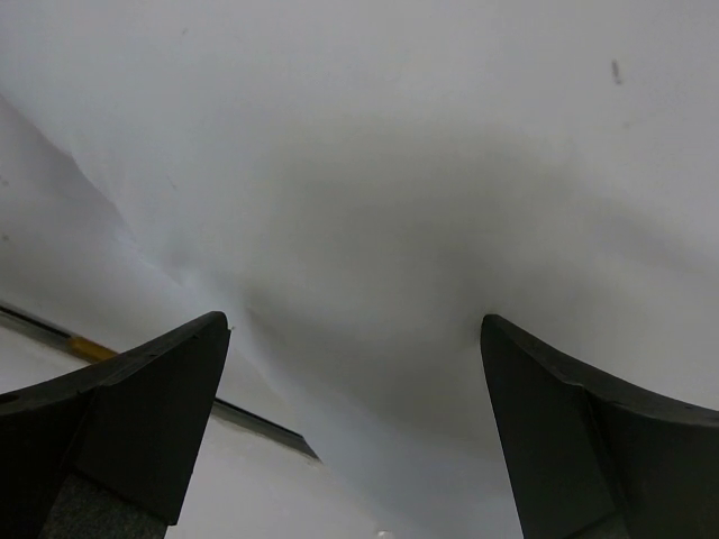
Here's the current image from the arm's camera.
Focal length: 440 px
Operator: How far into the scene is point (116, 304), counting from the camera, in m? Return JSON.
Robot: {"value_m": 0.318}
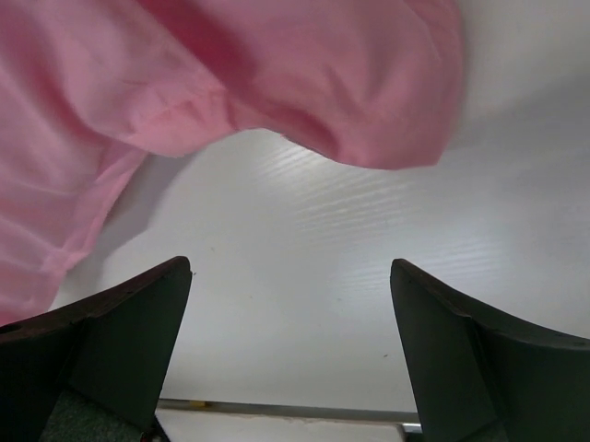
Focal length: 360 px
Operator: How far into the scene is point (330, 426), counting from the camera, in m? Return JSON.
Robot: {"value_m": 0.366}
